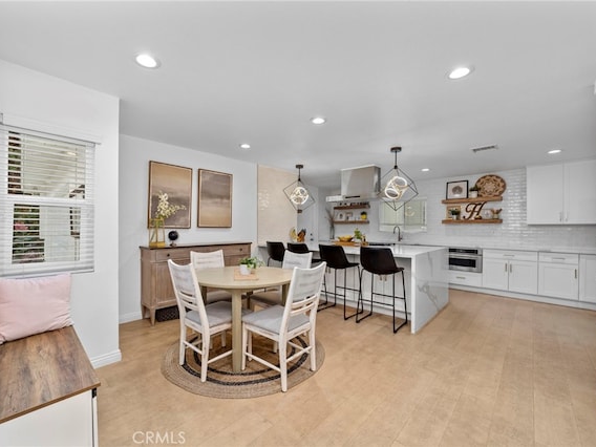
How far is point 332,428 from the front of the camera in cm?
176

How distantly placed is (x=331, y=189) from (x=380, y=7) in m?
6.67

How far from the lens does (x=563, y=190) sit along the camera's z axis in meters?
4.96

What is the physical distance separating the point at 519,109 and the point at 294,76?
2.25 m

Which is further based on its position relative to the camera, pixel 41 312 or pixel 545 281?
pixel 545 281

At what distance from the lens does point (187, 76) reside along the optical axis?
7.05ft

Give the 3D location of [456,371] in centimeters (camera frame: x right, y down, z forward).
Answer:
(135, 127, 251)

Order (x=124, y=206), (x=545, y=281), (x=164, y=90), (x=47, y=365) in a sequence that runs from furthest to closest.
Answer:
1. (x=545, y=281)
2. (x=124, y=206)
3. (x=164, y=90)
4. (x=47, y=365)

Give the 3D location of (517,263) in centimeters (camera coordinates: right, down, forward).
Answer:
(382, 71, 518)

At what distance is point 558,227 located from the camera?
17.3 feet

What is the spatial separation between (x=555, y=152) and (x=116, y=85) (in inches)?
221

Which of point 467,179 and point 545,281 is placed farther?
point 467,179

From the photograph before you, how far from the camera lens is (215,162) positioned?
15.0 feet

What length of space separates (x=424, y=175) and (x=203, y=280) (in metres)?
5.30

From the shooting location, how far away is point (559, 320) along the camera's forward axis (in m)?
4.03

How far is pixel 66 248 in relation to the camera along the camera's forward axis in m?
2.26

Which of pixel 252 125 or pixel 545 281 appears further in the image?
pixel 545 281

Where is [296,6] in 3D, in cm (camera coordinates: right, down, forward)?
(-1, -112, 148)

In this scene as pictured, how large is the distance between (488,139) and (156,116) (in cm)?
397

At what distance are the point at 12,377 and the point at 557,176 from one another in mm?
7000

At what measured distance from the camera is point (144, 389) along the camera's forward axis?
6.81ft

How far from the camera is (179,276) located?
2.27 metres

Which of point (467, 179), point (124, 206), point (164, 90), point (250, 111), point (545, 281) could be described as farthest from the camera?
point (467, 179)
